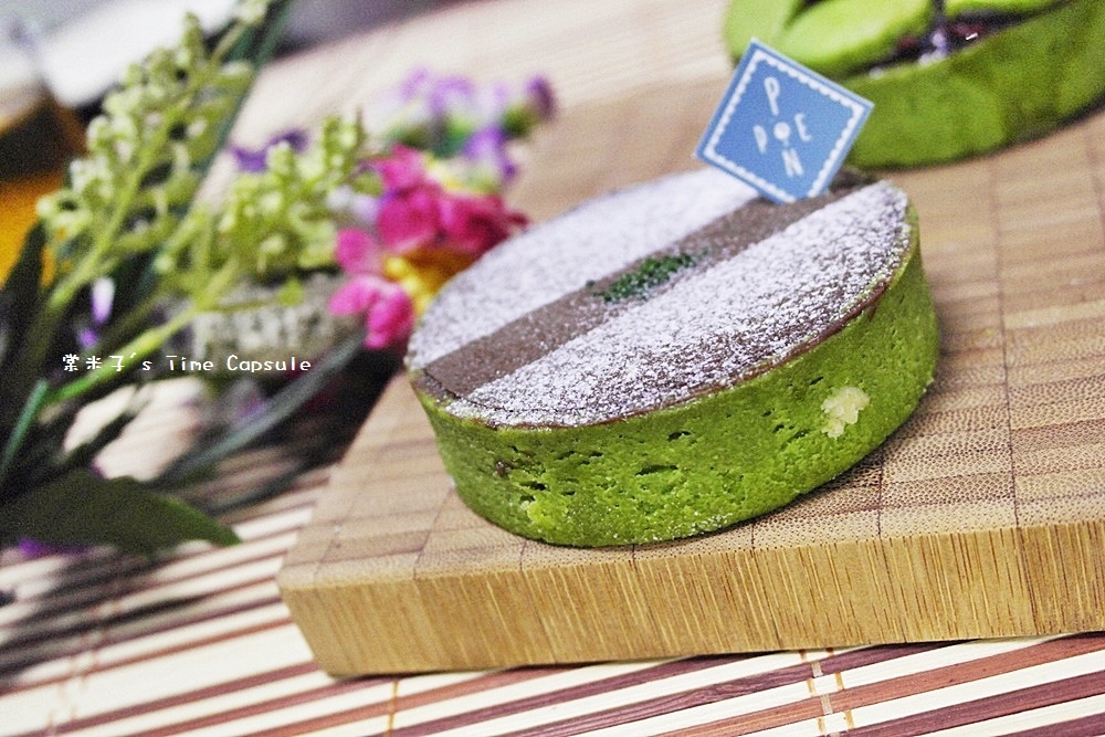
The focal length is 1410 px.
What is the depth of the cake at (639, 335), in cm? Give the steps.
Edges: (435, 441), (927, 279)
True span ≈ 8.4 cm
Span in the image = √((927 - 435)² + (441 - 279)²) = 518 px
Distance from the camera = focal length × true span / span in the image = 1410 × 8.4 / 518 = 22.9 cm
